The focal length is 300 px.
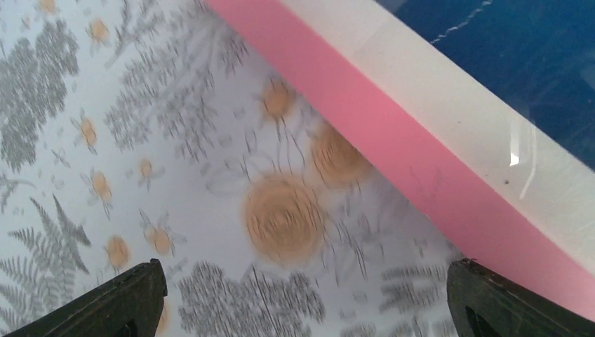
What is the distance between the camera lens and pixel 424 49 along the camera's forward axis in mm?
104

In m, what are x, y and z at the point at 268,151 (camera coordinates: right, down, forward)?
(-0.014, -0.008, 0.141)

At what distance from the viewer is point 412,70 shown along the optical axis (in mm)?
103

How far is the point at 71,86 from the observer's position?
19.6 cm

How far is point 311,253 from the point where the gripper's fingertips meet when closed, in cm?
4.0

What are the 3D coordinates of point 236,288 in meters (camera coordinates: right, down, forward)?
(-0.031, 0.060, 0.151)

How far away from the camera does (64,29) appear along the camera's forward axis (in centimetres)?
19.7

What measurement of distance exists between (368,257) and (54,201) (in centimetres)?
21.5

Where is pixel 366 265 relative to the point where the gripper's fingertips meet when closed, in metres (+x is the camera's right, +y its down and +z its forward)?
(0.026, 0.006, 0.030)

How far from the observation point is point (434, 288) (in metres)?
0.115

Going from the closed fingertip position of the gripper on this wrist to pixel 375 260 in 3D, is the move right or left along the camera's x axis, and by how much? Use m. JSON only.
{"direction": "right", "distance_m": 0.030}

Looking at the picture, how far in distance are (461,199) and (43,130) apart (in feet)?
0.853

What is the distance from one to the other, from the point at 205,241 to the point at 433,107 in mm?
124

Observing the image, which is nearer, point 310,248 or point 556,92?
point 556,92

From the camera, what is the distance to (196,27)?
0.155 m

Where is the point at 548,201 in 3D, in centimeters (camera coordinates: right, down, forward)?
(7.5, 1.0, 9.1)

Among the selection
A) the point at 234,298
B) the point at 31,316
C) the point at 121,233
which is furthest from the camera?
the point at 31,316

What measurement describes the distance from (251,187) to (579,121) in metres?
0.124

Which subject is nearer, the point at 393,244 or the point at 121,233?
the point at 393,244

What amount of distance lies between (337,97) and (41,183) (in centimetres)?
22.6

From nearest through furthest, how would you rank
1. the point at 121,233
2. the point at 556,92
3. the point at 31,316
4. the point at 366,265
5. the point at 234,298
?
the point at 556,92 → the point at 366,265 → the point at 234,298 → the point at 121,233 → the point at 31,316

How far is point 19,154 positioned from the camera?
0.730 feet

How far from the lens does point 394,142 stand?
99 mm

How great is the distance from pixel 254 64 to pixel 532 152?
0.114 m

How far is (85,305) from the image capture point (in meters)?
0.065

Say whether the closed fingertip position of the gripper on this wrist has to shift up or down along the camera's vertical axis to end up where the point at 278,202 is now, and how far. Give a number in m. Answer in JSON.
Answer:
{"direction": "up", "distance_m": 0.018}

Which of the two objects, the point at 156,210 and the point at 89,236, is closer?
the point at 156,210
